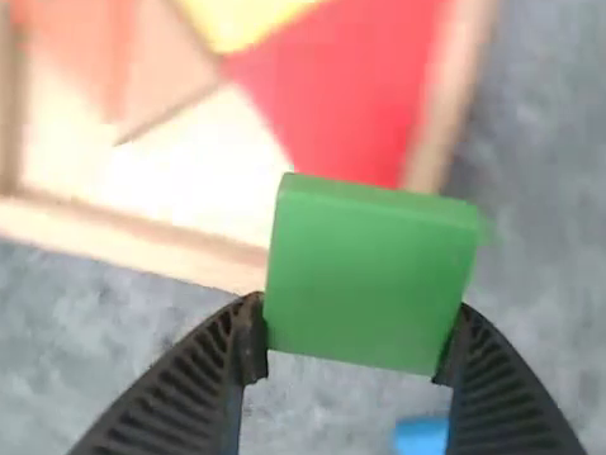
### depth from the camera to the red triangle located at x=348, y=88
It's 0.143 m away.

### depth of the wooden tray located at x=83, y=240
It's 0.159 m away.

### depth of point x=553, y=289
It's 0.166 m away.

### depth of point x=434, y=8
It's 0.137 m away.

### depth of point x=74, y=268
It's 0.172 m away.

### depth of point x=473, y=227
It's 0.103 m away.

